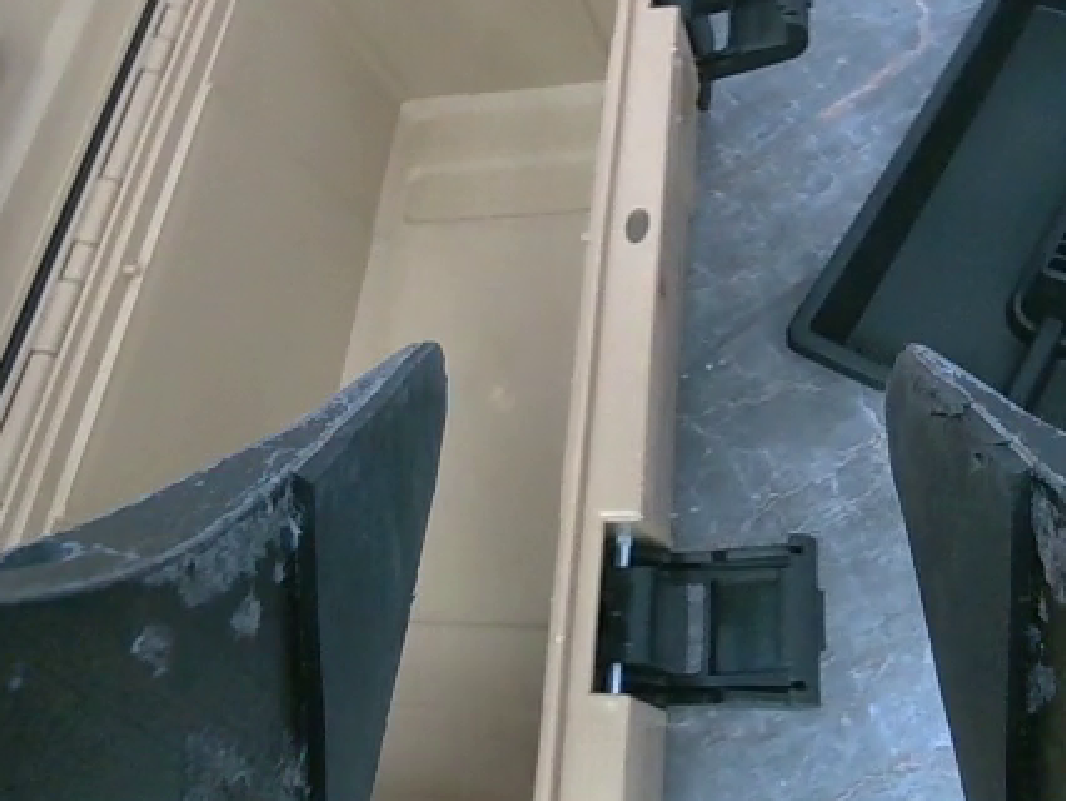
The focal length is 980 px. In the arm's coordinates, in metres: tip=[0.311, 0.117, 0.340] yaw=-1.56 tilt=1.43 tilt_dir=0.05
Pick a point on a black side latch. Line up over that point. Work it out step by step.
Black side latch: at (766, 3)
Spot straight below the gripper: (816, 605)
Error right in the picture ≈ 0.000 m
Error up in the picture ≈ 0.256 m
Picture right, in the arm's axes = (cos(yaw), sin(yaw)) = (cos(-1.56), sin(-1.56)) = (0.011, -1.000)
Picture up, in the arm's axes = (-sin(yaw), cos(yaw)) = (1.000, 0.011)
Move = error right × picture right + error up × picture up = 0.000 × (0.011, -1.000) + 0.256 × (1.000, 0.011) = (0.256, 0.003) m
New position = tip + move = (0.311, 0.117) + (0.256, 0.003) = (0.567, 0.120) m
Distance to move = √(0.256² + 0.003²) = 0.256 m
Lined up already (within 0.02 m)? 0.256 ≥ 0.02, so no
